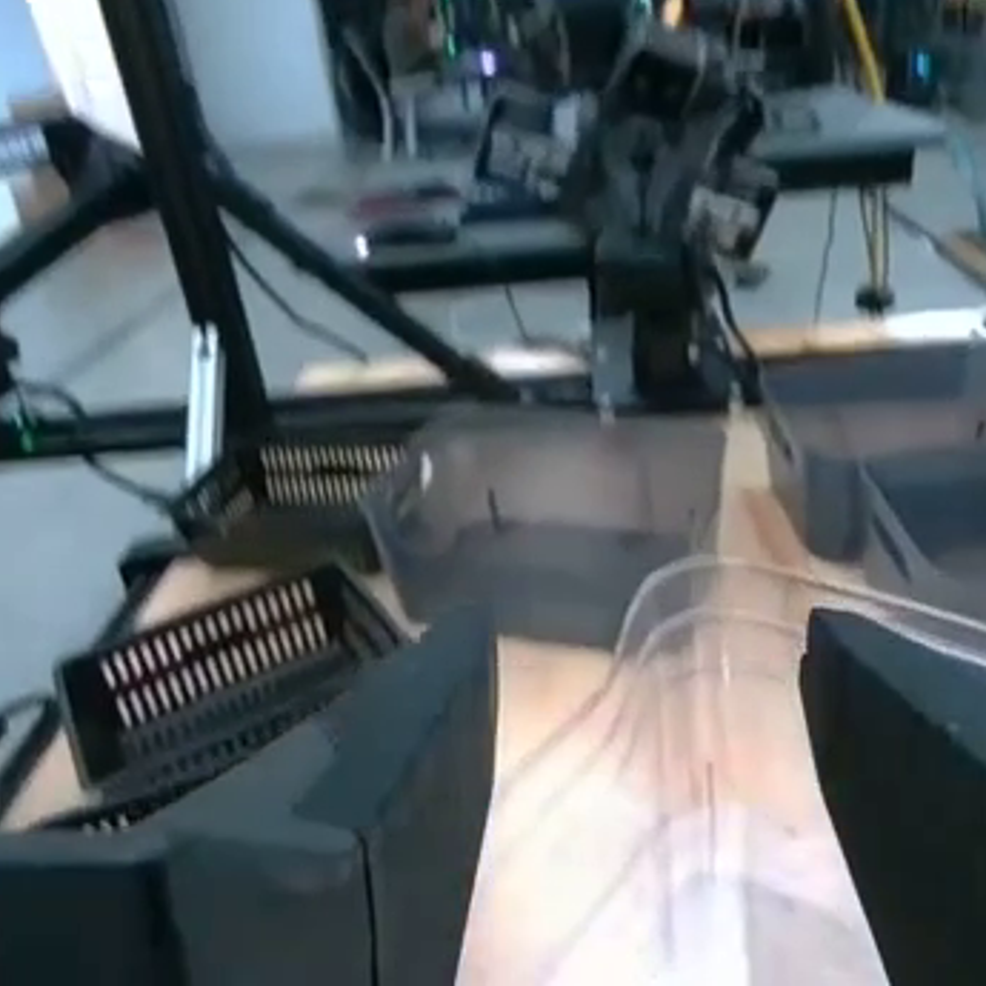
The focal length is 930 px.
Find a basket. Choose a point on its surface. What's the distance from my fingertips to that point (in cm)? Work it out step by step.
Where the fingertips would meet: at (662, 632), depth: about 10.9 cm
Basket: at (175, 698), depth: about 50.9 cm
Forward = object depth - fingertip depth = 50.9 - 10.9 = 40.0 cm
Right of the fingertips: about -22.9 cm
Down from the fingertips: about 10.5 cm
Straight-line distance = sqrt(forward^2 + right^2 + down^2) = sqrt(40.0^2 + (-22.9)^2 + 10.5^2) = 47.3 cm
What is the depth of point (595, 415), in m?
0.767
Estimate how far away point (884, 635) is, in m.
0.093
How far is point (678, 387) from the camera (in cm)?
77.3
